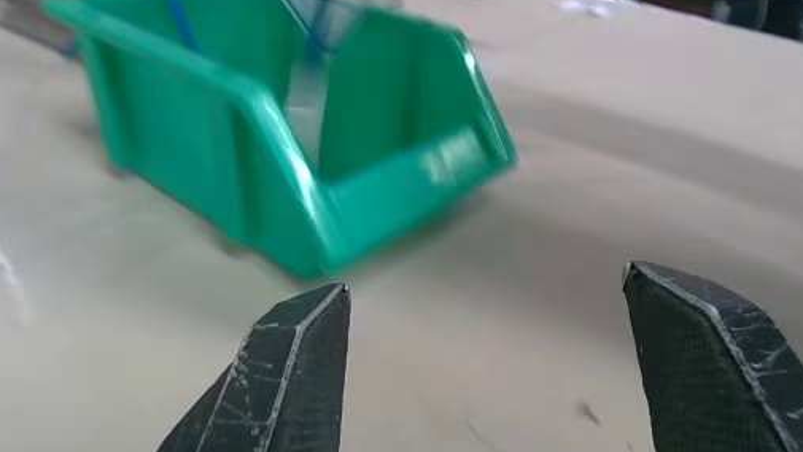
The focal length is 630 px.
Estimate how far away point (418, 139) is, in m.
0.307
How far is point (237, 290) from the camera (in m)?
0.248
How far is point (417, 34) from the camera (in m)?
0.282
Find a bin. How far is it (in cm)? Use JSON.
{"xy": [272, 136], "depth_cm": 21.3}
